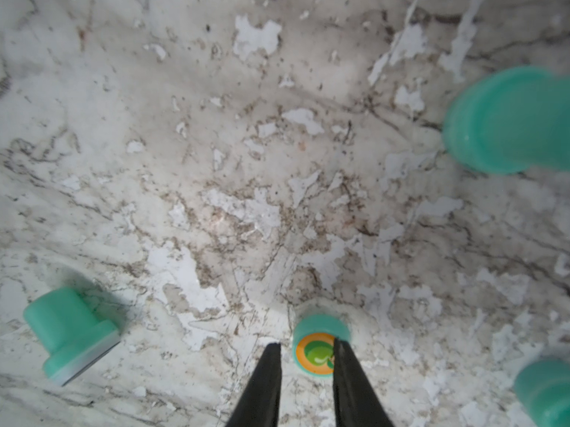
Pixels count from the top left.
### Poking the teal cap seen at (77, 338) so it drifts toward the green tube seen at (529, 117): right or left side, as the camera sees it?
left

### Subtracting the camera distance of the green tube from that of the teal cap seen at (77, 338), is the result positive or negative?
positive

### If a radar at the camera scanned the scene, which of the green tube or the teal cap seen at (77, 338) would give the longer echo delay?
the teal cap

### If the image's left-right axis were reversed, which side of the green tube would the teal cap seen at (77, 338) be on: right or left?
right

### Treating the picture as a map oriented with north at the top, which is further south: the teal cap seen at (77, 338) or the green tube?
the teal cap

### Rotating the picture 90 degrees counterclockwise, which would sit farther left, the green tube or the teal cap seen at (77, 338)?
the green tube

